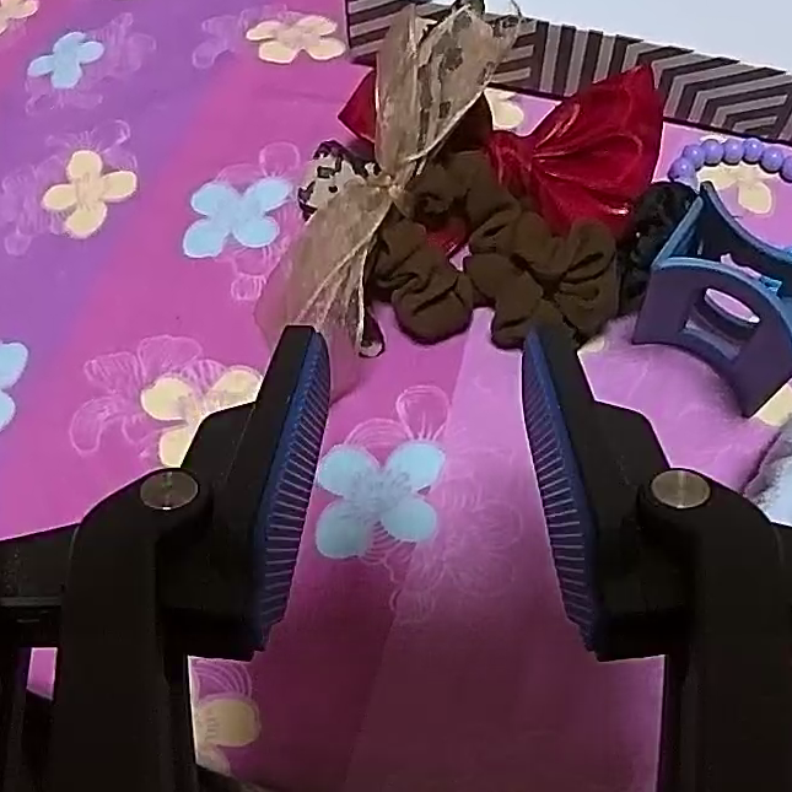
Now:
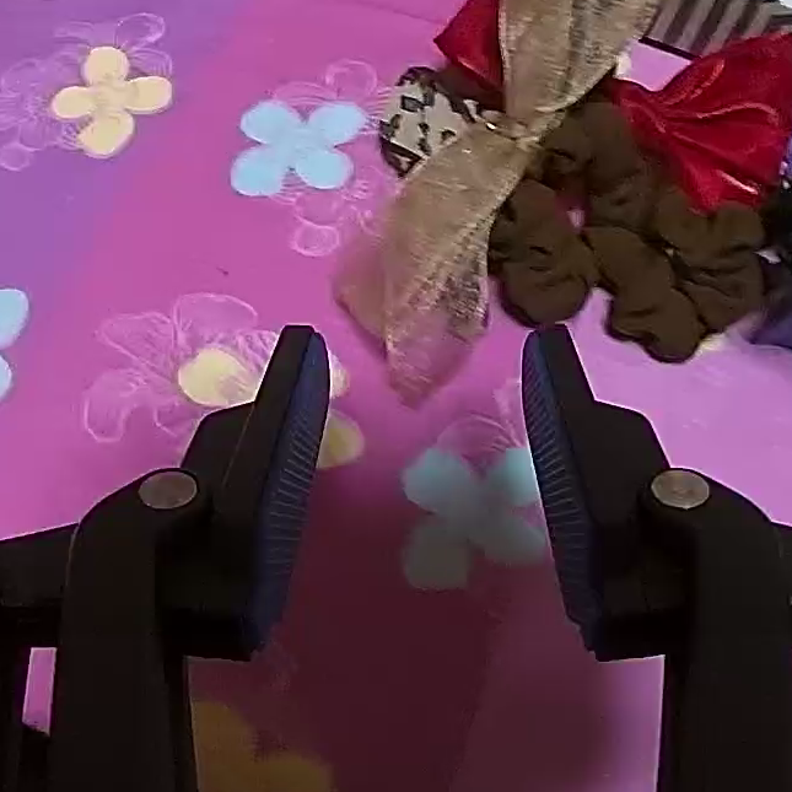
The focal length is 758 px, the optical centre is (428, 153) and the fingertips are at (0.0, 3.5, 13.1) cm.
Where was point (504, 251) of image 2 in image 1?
[389, 281]
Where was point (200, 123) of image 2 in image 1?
[160, 204]
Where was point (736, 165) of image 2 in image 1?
[604, 190]
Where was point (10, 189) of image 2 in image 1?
[14, 268]
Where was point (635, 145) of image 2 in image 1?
[505, 183]
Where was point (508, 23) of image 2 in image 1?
[378, 95]
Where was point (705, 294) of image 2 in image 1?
[569, 301]
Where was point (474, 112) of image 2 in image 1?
[373, 173]
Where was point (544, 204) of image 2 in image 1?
[415, 238]
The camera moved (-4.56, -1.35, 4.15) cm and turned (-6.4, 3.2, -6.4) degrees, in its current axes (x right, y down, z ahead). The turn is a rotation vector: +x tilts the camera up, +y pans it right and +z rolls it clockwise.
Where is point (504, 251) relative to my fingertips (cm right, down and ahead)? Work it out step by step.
Same point in image 1: (389, 281)
Lens distortion: small
Corrected for the turn = (389, 281) rotated by (6.4, -3.2, 6.4) degrees = (338, 188)
Disparity in x = 338 - 504 = -166 px
Pixels from centre = 338 - 428 = -90 px
Depth = (focal length * move right - pixels from centre * move ahead) / disparity = (758 * (-4.56) - (-90) * 4.15) / (-166) = (-3456.48 - (-373.5)) / (-166) = -3082.98 / (-166) = 18.6 cm
Right of the camera = (x - centre x) * depth / focal length = (504 - 428) * 18.6 / 758 = 1.9 cm
Down from the camera = (y - centre y) * depth / focal length = (251 - 153) * 18.6 / 758 = 2.4 cm
Offset = (right, down, depth) - fingertips = (1.9, 2.4, 18.6) - (0.0, 3.5, 13.1) = (1.9, -1.1, 5.5) cm
Between the fingers? no
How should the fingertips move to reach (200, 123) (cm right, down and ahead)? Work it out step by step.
Same point in image 1: (160, 204)
Lens distortion: too large to triangulate
Estimated depth ≈ 21.9 cm
Right of the camera ≈ -6.8 cm
Down from the camera ≈ -0.9 cm
Offset = (right, down, depth) - fingertips = (-6.8, -0.9, 21.9) - (0.0, 3.5, 13.1) = (-6.8, -4.4, 8.8) cm
Between the fingers? no
